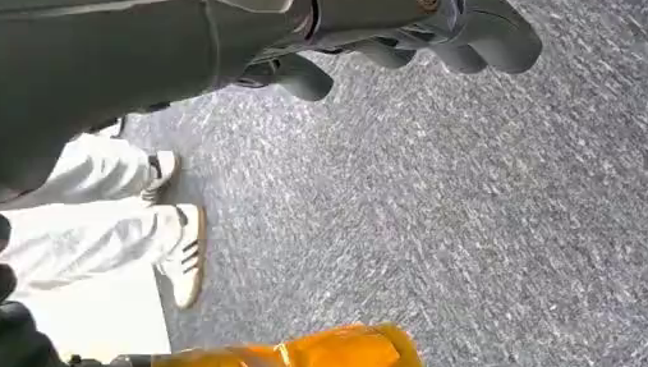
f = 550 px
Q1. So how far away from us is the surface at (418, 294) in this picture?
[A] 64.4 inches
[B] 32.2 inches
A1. [B] 32.2 inches

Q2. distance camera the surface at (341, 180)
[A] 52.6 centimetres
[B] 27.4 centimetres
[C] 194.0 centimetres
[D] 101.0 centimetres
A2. [D] 101.0 centimetres

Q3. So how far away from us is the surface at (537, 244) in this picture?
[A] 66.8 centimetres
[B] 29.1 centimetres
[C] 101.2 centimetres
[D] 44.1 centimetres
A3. [A] 66.8 centimetres

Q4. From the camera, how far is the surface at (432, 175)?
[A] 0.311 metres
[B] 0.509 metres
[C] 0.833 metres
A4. [C] 0.833 metres

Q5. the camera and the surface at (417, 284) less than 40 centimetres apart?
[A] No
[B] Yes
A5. [A] No

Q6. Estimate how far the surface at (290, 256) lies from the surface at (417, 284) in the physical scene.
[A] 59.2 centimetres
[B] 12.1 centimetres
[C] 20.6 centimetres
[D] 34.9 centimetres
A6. [D] 34.9 centimetres

